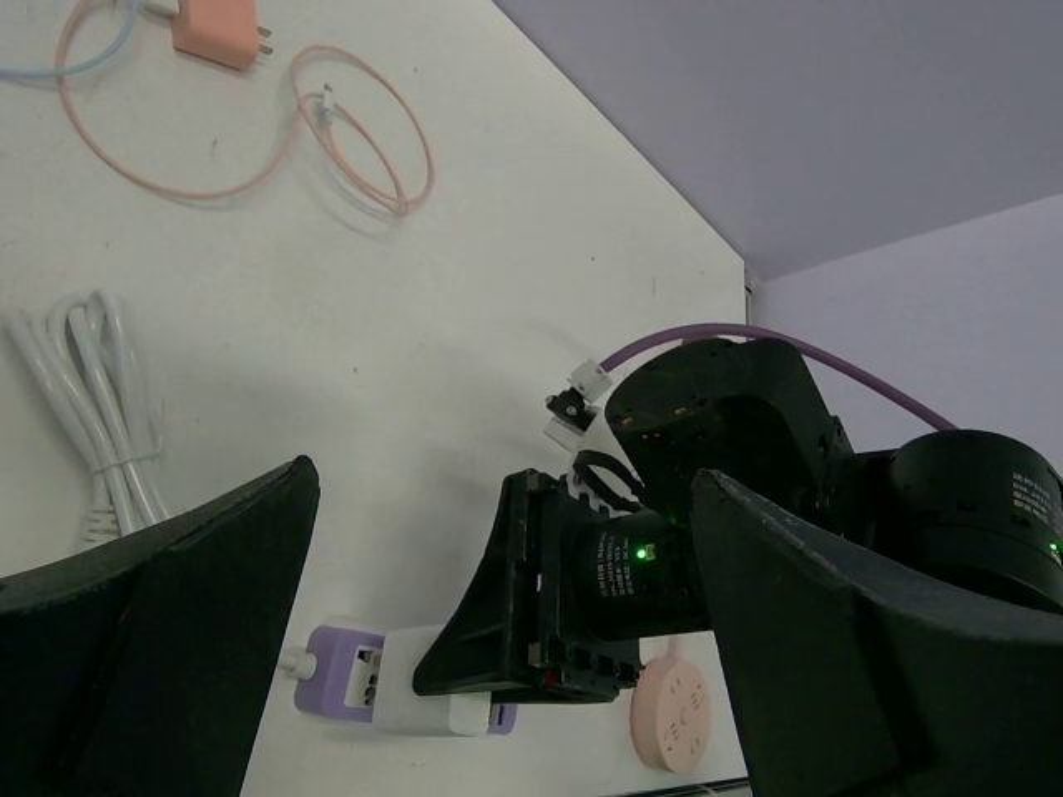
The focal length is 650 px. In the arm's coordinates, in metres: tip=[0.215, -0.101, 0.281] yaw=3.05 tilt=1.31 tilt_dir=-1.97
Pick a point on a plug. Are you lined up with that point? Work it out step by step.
Plug: at (220, 32)
Spot straight below the gripper: (112, 534)
Error right in the image ~ -0.004 m
Error up in the image ~ 0.292 m
Image right, in the arm's axes = (cos(yaw), sin(yaw)) = (cos(3.05), sin(3.05)) = (-0.996, 0.091)
Image up, in the arm's axes = (-sin(yaw), cos(yaw)) = (-0.091, -0.996)
Move = error right * image right + error up * image up = -0.004 * (-0.996, 0.091) + 0.292 * (-0.091, -0.996) = (-0.023, -0.291) m
New position = tip + move = (0.215, -0.101) + (-0.023, -0.291) = (0.192, -0.392) m
Distance to move = sqrt((-0.023)**2 + (-0.291)**2) = 0.292 m
Lined up (within 0.02 m)? 0.292 >= 0.02, so no
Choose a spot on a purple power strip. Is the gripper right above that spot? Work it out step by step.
Purple power strip: at (334, 646)
Spot straight below the gripper: (112, 534)
Error right in the image ~ 0.118 m
Error up in the image ~ -0.057 m
Image right, in the arm's axes = (cos(yaw), sin(yaw)) = (cos(3.05), sin(3.05)) = (-0.996, 0.091)
Image up, in the arm's axes = (-sin(yaw), cos(yaw)) = (-0.091, -0.996)
Move = error right * image right + error up * image up = 0.118 * (-0.996, 0.091) + (-0.057) * (-0.091, -0.996) = (-0.112, 0.068) m
New position = tip + move = (0.215, -0.101) + (-0.112, 0.068) = (0.103, -0.033) m
Distance to move = sqrt((-0.112)**2 + 0.068**2) = 0.131 m
Lined up (within 0.02 m)? 0.131 >= 0.02, so no
